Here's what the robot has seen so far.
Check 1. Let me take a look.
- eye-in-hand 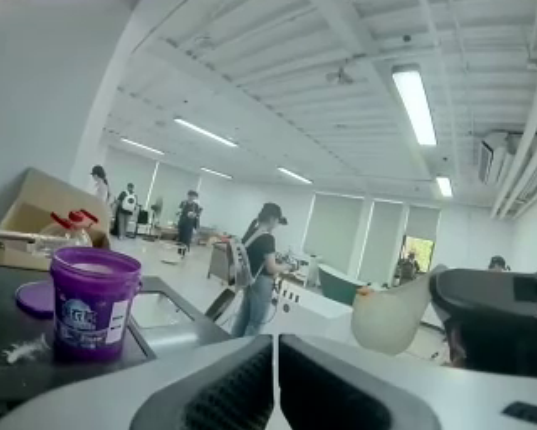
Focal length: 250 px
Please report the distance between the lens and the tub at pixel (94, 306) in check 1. 0.36 metres
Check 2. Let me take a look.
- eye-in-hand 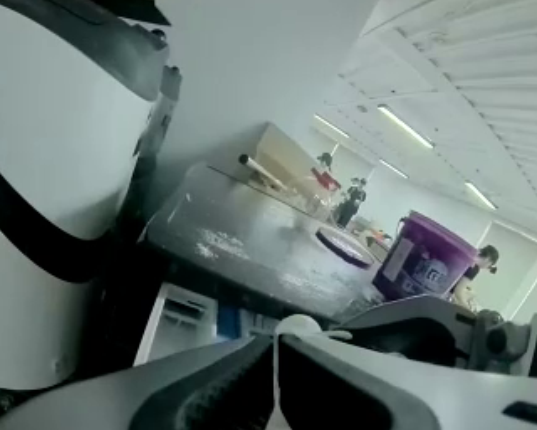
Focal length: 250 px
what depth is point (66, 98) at 0.29 metres
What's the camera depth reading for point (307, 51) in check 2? 1.47 metres
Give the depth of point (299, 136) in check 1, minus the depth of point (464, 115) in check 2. 1.28 metres
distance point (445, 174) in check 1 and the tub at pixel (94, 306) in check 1 4.45 metres
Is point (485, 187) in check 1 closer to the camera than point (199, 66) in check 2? no
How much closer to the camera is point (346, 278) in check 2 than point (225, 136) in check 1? 4.17 metres
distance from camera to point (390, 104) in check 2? 3.76 metres
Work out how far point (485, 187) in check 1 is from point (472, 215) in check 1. 0.63 metres
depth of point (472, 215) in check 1 3.98 metres
